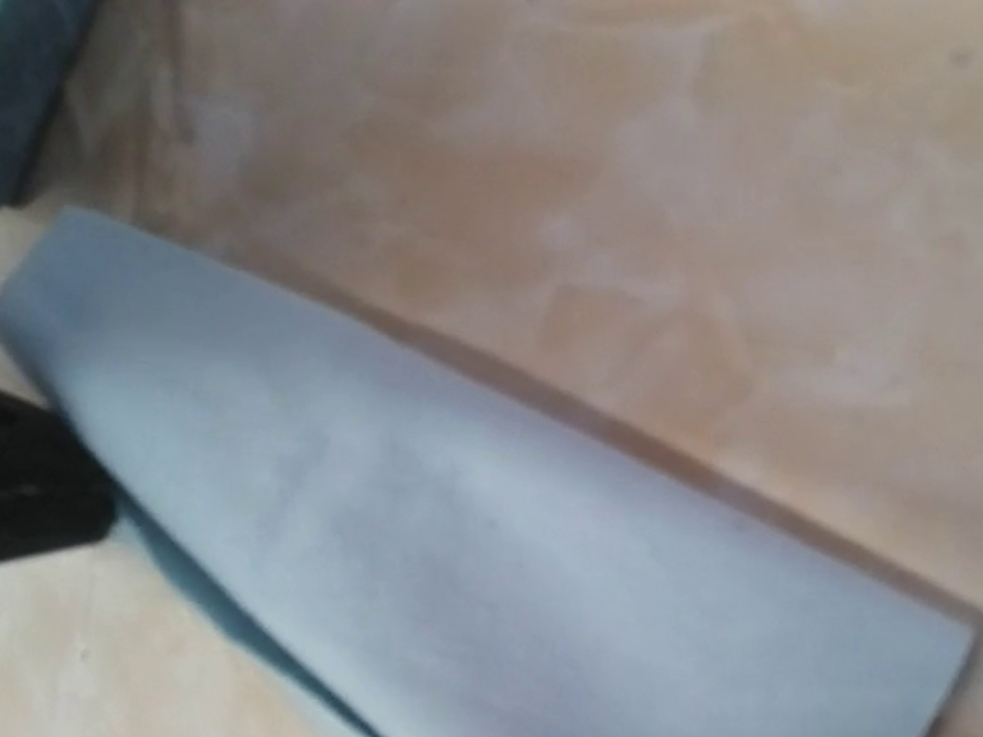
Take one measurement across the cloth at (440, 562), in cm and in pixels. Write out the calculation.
Actual size: about 4.4 cm
Edges: (356, 731), (519, 405)
Apparent size = sqrt((519 - 356)^2 + (731 - 405)^2) = 364 px
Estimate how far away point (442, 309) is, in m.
0.12
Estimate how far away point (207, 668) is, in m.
0.14
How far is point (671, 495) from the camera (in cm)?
10.2
